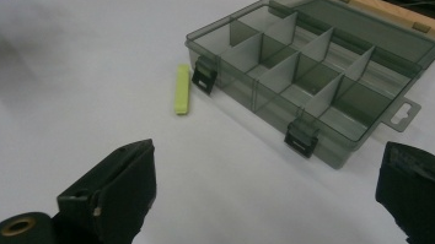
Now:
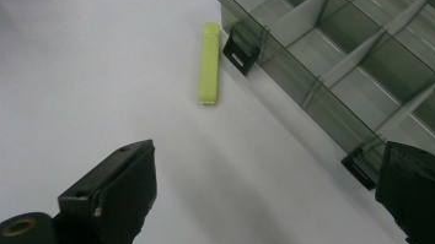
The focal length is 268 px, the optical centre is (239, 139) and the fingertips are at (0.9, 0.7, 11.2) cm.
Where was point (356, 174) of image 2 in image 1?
[297, 148]
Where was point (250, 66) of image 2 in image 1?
[211, 86]
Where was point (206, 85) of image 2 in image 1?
[179, 100]
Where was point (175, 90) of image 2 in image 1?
[156, 108]
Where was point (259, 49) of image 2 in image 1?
[216, 72]
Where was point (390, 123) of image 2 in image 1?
[323, 117]
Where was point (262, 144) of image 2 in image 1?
[224, 137]
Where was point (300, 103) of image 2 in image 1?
[250, 107]
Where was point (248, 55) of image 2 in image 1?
[209, 77]
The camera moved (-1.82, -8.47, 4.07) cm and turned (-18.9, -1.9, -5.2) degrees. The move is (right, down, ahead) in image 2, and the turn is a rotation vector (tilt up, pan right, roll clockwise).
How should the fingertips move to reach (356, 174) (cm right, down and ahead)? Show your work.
Match in image 1: (297, 148)
Lens distortion: small
Corrected for the turn = (297, 148) rotated by (18.9, 1.9, 5.2) degrees = (312, 63)
Parallax in y = 63 − 174 = -111 px
Pixels from centre = 63 − 139 = -76 px
Depth = (focal length × move down − pixels from centre × move ahead) / parallax = (268 × (-8.47) − (-76) × 4.07) / (-111) = (-2269.96 − (-309.32)) / (-111) = -1960.64 / (-111) = 17.7 cm
Right of the camera = (x − centre x) × depth / focal length = (356 − 239) × 17.7 / 268 = 7.7 cm
Down from the camera = (y − centre y) × depth / focal length = (174 − 139) × 17.7 / 268 = 2.3 cm
Offset = (right, down, depth) − fingertips = (7.7, 2.3, 17.7) − (0.9, 0.7, 11.2) = (6.8, 1.6, 6.5) cm
Would the fingertips close on that exact spot? no
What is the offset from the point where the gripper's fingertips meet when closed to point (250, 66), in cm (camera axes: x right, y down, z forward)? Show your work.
Match in image 1: (211, 86)
Lens distortion: small
Corrected for the turn = (211, 86) rotated by (18.9, 1.9, 5.2) degrees = (227, -18)
Parallax in y = -18 − 66 = -84 px
Pixels from centre = -18 − 139 = -157 px
Depth = (focal length × move down − pixels from centre × move ahead) / parallax = (268 × (-8.47) − (-157) × 4.07) / (-84) = (-2269.96 − (-638.99)) / (-84) = -1630.97 / (-84) = 19.4 cm
Right of the camera = (x − centre x) × depth / focal length = (250 − 239) × 19.4 / 268 = 0.8 cm
Down from the camera = (y − centre y) × depth / focal length = (66 − 139) × 19.4 / 268 = -5.3 cm
Offset = (right, down, depth) − fingertips = (0.8, -5.3, 19.4) − (0.9, 0.7, 11.2) = (-0.1, -6.0, 8.2) cm
Would the fingertips close on that exact spot? no
